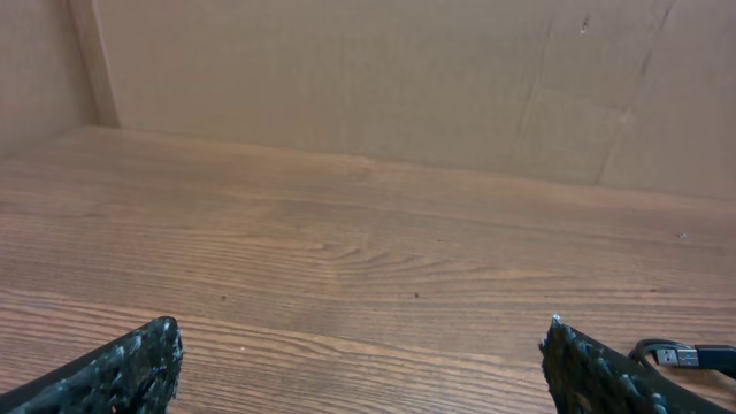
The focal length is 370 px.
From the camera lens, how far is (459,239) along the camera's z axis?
1.418 feet

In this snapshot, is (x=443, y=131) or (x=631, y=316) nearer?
(x=631, y=316)

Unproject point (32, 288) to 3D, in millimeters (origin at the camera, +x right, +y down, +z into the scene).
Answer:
(-292, 70, 322)

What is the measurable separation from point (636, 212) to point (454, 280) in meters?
0.340

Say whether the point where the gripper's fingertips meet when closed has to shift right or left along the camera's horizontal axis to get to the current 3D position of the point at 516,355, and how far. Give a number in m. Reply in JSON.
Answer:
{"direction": "right", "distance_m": 0.119}

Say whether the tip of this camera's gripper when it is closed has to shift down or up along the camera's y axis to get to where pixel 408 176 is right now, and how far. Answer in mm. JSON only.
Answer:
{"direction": "up", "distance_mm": 81}

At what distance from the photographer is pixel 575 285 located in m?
0.377

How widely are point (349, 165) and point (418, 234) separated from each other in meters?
0.199

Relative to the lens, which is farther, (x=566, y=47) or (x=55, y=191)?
(x=566, y=47)

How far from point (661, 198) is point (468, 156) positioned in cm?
30.1

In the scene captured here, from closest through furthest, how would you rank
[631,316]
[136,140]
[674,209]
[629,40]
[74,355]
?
[74,355] < [631,316] < [629,40] < [674,209] < [136,140]

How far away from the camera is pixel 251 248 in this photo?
1.277 feet

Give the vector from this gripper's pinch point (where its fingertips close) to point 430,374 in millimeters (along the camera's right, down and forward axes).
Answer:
(47, 91, 182)

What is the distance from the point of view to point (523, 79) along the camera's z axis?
54.5 centimetres

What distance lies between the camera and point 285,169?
0.559 metres

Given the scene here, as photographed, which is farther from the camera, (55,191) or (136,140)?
(136,140)

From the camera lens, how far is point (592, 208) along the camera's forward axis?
20.73 inches

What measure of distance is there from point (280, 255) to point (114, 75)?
0.478 metres

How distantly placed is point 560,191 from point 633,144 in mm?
137

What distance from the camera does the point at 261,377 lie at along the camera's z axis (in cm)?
26.5

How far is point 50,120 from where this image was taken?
58.9 cm

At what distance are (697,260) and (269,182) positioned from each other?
0.537 m

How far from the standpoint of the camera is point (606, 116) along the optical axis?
1.829 ft

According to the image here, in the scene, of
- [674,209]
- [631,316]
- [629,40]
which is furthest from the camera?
[674,209]

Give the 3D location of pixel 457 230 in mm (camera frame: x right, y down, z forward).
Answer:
(105, 28, 449)

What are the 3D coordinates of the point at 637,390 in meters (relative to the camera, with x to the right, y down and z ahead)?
(0.047, 0.032, 0.065)

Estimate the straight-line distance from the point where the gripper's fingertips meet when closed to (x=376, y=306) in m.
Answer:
0.244
